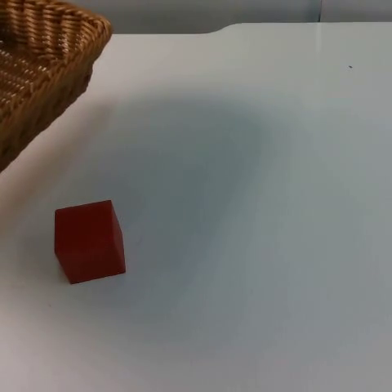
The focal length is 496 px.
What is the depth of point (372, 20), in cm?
77.2
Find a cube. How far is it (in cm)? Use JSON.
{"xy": [90, 240], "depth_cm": 41.8}
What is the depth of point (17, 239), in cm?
48.0
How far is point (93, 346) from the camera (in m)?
0.408
